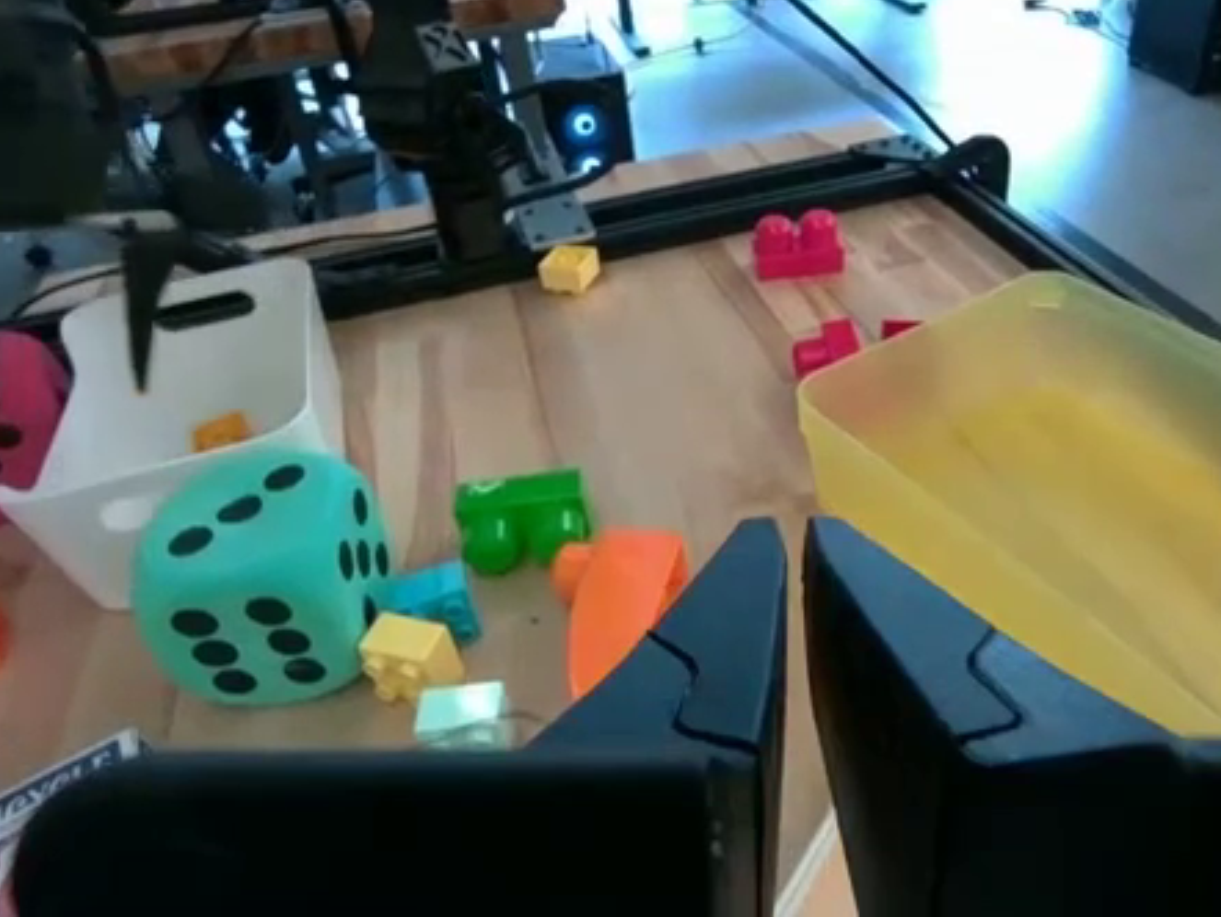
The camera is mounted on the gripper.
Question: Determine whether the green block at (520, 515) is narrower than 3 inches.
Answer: yes

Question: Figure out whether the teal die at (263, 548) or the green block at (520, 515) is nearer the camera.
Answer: the teal die

